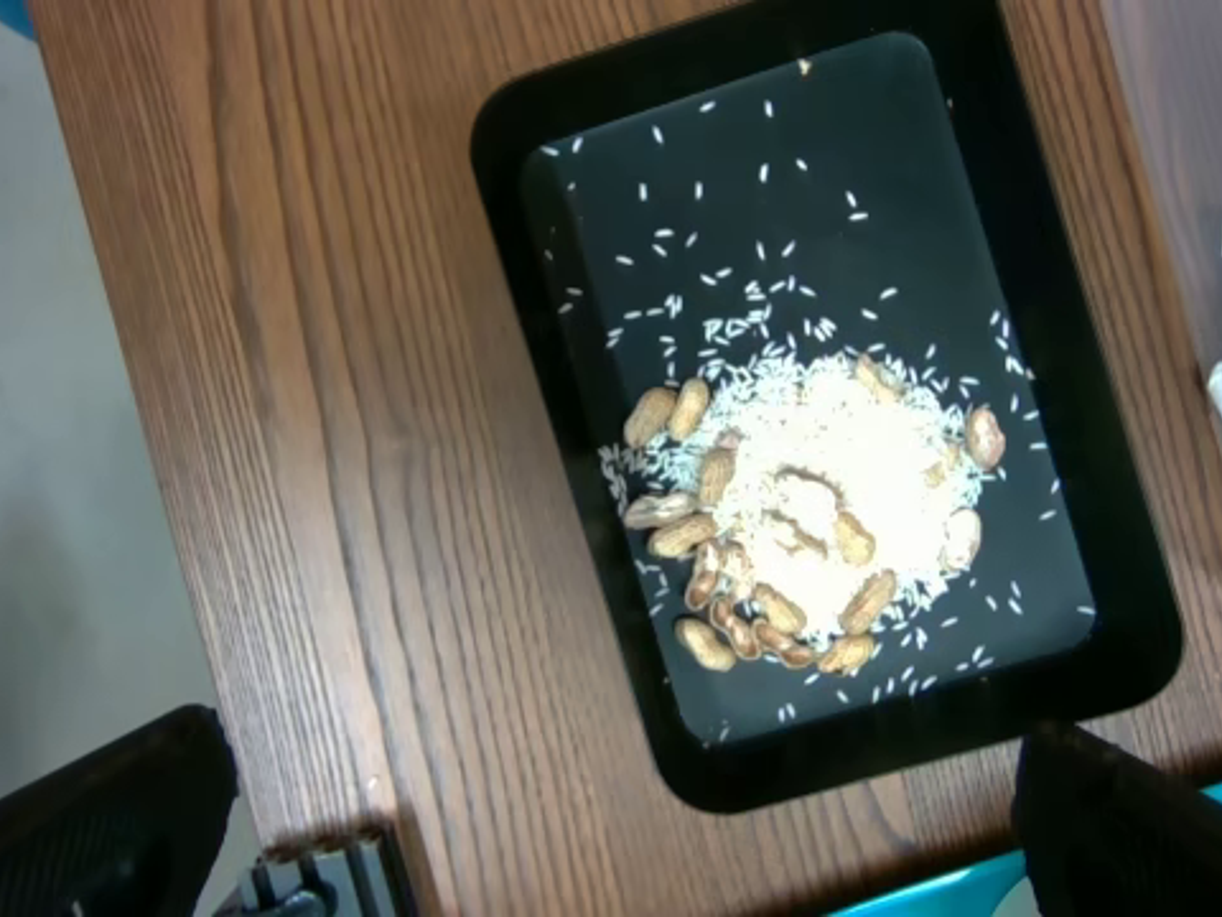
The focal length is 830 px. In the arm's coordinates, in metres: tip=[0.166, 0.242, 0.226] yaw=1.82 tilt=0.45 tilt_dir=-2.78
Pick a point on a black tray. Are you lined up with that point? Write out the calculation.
Black tray: at (744, 752)
Going straight down, the gripper lands at: (652, 540)
Gap right in the picture ~ 0.037 m
Gap up in the picture ~ -0.084 m
Picture right, in the arm's axes = (cos(yaw), sin(yaw)) = (cos(1.82), sin(1.82)) = (-0.247, 0.969)
Picture up, in the arm's axes = (-sin(yaw), cos(yaw)) = (-0.969, -0.247)
Move = gap right * picture right + gap up * picture up = 0.037 * (-0.247, 0.969) + (-0.084) * (-0.969, -0.247) = (0.072, 0.057) m
Target = tip + move = (0.166, 0.242) + (0.072, 0.057) = (0.238, 0.299) m
Distance to move = sqrt(0.072**2 + 0.057**2) = 0.092 m
Lined up (within 0.02 m)? 0.092 >= 0.02, so no
